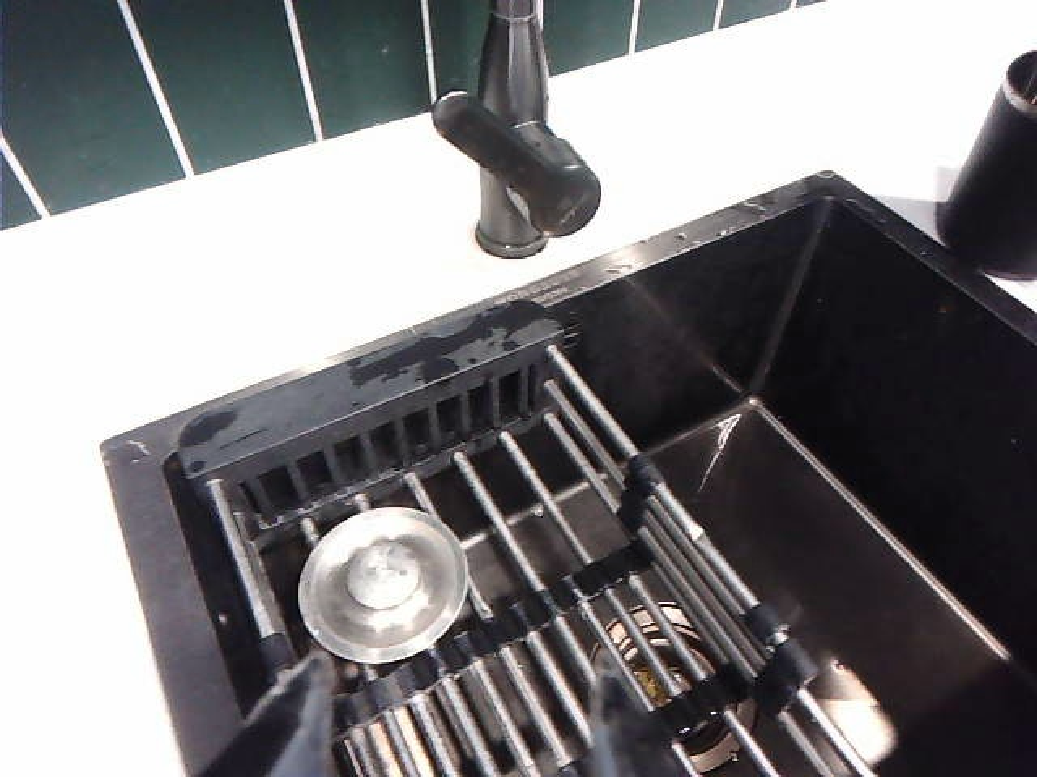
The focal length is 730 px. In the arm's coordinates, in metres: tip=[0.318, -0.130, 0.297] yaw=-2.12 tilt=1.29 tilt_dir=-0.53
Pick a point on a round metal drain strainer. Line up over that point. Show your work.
Round metal drain strainer: pixel (383, 583)
Spot straight below the gripper: below the image
Offset right in the image ≈ -0.080 m
Offset up in the image ≈ 0.153 m
Image right, in the arm's axes = (cos(yaw), sin(yaw)) = (cos(-2.12), sin(-2.12)) = (-0.522, -0.853)
Image up, in the arm's axes = (-sin(yaw), cos(yaw)) = (0.853, -0.522)
Move = offset right × image right + offset up × image up = -0.080 × (-0.522, -0.853) + 0.153 × (0.853, -0.522) = (0.172, -0.012) m
Target = tip + move = (0.318, -0.130) + (0.172, -0.012) = (0.490, -0.142) m
Distance to move = √(0.172² + (-0.012)²) = 0.172 m
Lined up already (within 0.02 m)? 0.172 ≥ 0.02, so no
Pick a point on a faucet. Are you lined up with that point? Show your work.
Faucet: pixel (541, 193)
Spot straight below the gripper: below the image
Offset right in the image ≈ 0.006 m
Offset up in the image ≈ 0.290 m
Image right, in the arm's axes = (cos(yaw), sin(yaw)) = (cos(-2.12), sin(-2.12)) = (-0.522, -0.853)
Image up, in the arm's axes = (-sin(yaw), cos(yaw)) = (0.853, -0.522)
Move = offset right × image right + offset up × image up = 0.006 × (-0.522, -0.853) + 0.290 × (0.853, -0.522) = (0.244, -0.156) m
Target = tip + move = (0.318, -0.130) + (0.244, -0.156) = (0.562, -0.286) m
Distance to move = √(0.244² + (-0.156)²) = 0.290 m
Lined up (within 0.02 m)? 0.290 ≥ 0.02, so no
